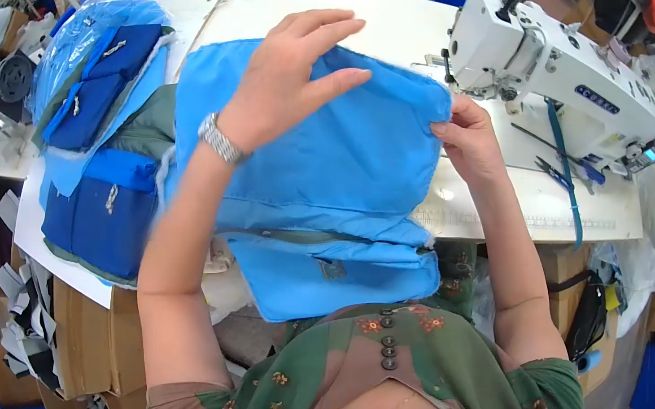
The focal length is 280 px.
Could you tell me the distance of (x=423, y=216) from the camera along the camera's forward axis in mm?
366

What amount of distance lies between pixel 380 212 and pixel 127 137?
40.8 cm

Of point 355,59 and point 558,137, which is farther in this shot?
point 558,137

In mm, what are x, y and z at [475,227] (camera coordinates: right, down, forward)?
(217, 36, 363)

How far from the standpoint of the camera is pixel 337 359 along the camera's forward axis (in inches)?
8.82

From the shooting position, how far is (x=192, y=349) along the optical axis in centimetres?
20.3

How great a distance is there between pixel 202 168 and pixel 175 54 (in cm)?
39.6

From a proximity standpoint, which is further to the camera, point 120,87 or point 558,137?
point 558,137

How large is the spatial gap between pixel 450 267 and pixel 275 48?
1.694 feet

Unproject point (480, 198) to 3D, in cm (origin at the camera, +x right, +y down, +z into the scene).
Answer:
(18.2, -0.5, 29.5)

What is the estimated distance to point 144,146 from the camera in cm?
35.7

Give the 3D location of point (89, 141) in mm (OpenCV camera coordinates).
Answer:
(-370, -92, 304)

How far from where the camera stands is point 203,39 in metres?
0.45

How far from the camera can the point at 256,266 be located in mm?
462

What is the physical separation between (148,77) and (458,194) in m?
0.55

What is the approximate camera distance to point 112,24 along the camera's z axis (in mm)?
379

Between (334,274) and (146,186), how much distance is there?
0.32 meters

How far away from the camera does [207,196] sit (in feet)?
0.70

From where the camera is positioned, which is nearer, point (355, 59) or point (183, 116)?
point (355, 59)

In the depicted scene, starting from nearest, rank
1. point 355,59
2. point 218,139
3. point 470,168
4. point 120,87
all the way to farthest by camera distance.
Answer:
point 218,139 < point 355,59 < point 470,168 < point 120,87

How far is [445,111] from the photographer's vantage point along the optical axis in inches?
8.93

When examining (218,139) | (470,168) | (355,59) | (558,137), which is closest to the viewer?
(218,139)

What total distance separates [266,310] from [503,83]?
520 millimetres
